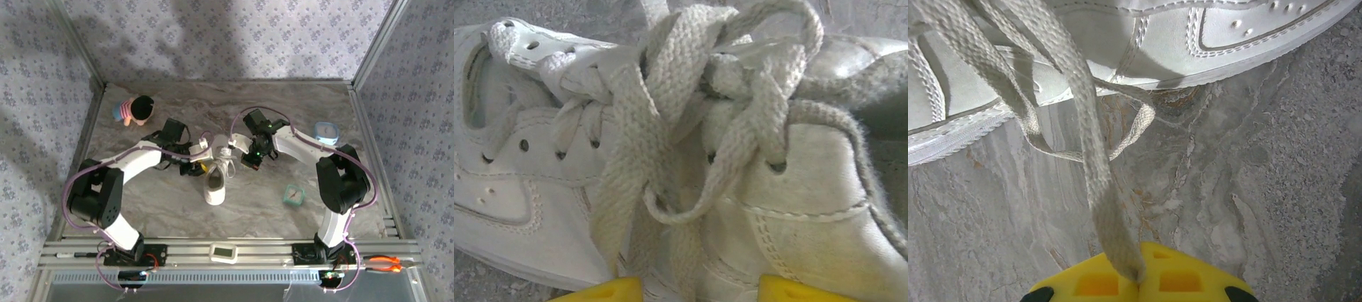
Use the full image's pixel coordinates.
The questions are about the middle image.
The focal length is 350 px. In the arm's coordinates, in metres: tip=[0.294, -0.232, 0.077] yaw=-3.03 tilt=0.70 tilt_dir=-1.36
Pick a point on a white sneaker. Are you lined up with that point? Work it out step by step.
White sneaker: pixel (805, 194)
Going straight down, the gripper lands at: (700, 296)
Error right in the image ~ 0.022 m
Error up in the image ~ 0.021 m
Image right, in the arm's axes = (cos(yaw), sin(yaw)) = (cos(-3.03), sin(-3.03)) = (-0.994, -0.111)
Image up, in the arm's axes = (-sin(yaw), cos(yaw)) = (0.111, -0.994)
Move = error right * image right + error up * image up = 0.022 * (-0.994, -0.111) + 0.021 * (0.111, -0.994) = (-0.020, -0.023) m
Target = tip + move = (0.294, -0.232) + (-0.020, -0.023) = (0.274, -0.255) m
Length of the move = sqrt((-0.020)**2 + (-0.023)**2) = 0.030 m
Lined up (within 0.02 m)? 0.030 >= 0.02, so no
